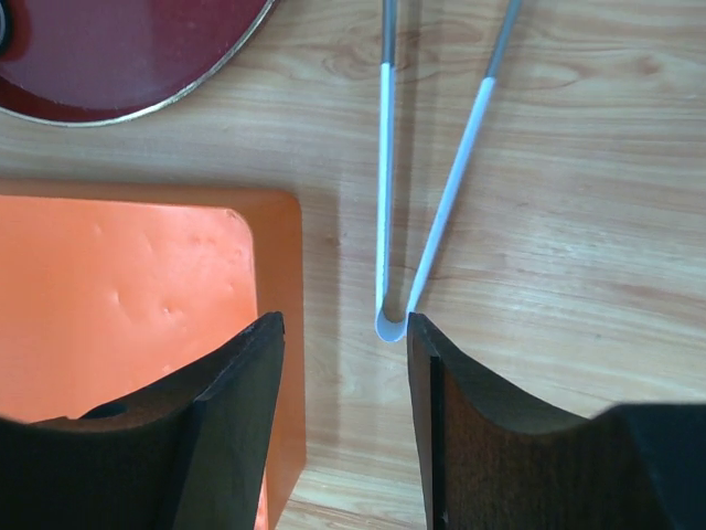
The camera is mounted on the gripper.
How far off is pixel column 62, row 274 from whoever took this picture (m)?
Somewhere near 0.245 m.
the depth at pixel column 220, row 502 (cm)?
The camera is 8.6 cm from pixel column 220, row 502.
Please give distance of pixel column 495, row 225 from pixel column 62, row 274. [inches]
My estimate is 9.0 in.
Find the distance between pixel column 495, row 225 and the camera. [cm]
I'd say 25.8 cm.
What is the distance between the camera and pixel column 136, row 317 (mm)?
Roughly 241 mm from the viewpoint.
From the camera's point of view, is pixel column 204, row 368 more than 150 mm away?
No
